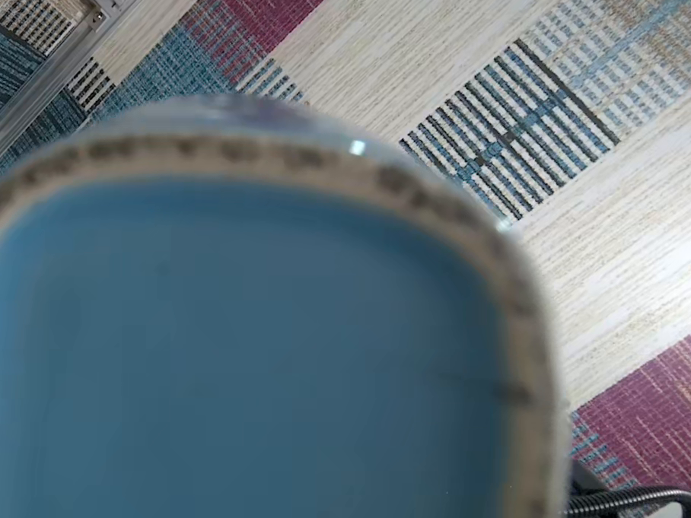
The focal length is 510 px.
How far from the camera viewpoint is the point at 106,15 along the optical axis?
69.7 centimetres

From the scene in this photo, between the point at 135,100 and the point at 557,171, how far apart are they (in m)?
0.56

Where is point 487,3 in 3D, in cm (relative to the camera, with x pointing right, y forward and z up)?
(15.8, 72.4, 29.6)

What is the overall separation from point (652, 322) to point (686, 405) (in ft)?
0.30

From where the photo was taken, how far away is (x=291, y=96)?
723mm

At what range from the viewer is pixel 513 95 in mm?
727

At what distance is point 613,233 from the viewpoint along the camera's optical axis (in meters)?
0.73

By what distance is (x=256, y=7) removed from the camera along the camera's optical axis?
2.361 ft

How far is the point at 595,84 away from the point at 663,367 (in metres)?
0.31

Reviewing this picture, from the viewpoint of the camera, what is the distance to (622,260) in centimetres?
73.5

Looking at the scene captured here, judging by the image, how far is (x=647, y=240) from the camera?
73.5 centimetres

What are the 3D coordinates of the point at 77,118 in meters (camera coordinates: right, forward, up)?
(-0.411, 0.714, 0.209)

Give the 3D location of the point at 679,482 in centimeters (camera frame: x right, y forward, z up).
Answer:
(35.1, 74.8, -23.7)

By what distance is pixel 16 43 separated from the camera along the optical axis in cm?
61.3

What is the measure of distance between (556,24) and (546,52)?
1.21 inches

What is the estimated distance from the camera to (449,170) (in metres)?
0.73
